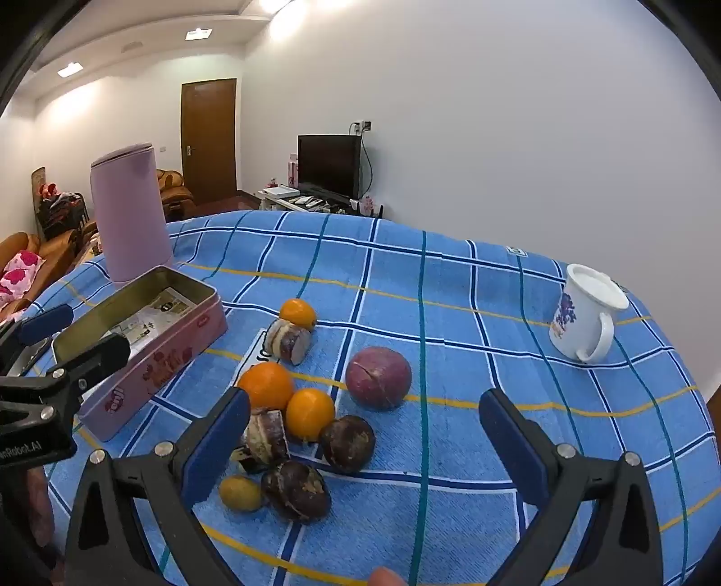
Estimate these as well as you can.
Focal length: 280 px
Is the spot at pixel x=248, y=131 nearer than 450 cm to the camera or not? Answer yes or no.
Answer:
yes
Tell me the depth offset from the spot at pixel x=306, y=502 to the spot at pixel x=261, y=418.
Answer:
Around 3.8 cm deeper.
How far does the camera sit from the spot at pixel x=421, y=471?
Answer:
Around 16.9 cm.
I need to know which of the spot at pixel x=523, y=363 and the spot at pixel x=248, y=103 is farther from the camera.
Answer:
The spot at pixel x=248, y=103, by depth.
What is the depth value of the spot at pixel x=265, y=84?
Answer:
About 232.3 cm.
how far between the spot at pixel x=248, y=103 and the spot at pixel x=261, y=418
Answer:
Close to 418.8 cm.
